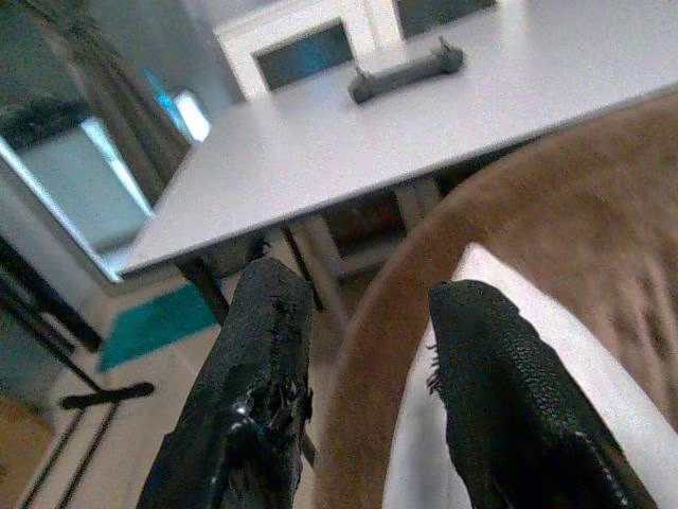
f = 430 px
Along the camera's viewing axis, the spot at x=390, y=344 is 0.376 metres out.
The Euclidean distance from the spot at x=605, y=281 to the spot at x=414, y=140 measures 0.282 metres.
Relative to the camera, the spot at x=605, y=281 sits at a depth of 0.385 metres.
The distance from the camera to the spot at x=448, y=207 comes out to 0.452 metres.
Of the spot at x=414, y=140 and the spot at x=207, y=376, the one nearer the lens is the spot at x=207, y=376.
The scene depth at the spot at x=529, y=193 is 0.415 metres.
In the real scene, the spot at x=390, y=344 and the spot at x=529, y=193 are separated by 0.199 metres, point to point.
